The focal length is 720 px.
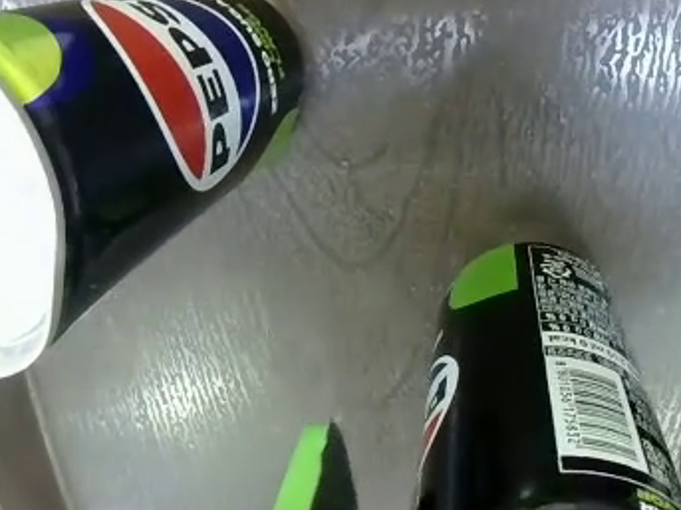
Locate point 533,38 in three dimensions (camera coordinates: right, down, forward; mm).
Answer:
(49, -57, 177)

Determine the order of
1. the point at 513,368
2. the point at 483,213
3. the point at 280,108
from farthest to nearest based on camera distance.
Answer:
the point at 483,213, the point at 280,108, the point at 513,368

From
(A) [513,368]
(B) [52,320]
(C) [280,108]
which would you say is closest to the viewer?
(B) [52,320]

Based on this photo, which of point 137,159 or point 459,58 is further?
point 459,58

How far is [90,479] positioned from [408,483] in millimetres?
136

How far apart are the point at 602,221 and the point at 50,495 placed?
0.252 meters

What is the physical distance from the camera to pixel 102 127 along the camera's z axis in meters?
0.099

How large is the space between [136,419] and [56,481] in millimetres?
66

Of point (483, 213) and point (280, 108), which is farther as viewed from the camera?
point (483, 213)

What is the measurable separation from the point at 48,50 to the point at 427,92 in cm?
11.5

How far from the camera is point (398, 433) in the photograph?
0.237 meters

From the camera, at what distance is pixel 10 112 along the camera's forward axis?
0.084 metres

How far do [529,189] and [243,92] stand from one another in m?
0.088

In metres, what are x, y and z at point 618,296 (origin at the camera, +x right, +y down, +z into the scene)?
(0.081, 0.013, 0.200)

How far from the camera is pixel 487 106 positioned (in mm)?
186

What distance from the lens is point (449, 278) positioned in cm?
20.9

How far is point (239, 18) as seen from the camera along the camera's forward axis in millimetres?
155

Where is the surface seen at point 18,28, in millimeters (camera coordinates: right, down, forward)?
(-48, -32, 94)

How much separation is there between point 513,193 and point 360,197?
4.3 cm

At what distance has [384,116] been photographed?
194 mm

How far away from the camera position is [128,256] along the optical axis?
0.113m

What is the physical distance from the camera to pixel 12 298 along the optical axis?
9.6 centimetres

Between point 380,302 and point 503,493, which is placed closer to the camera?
point 503,493
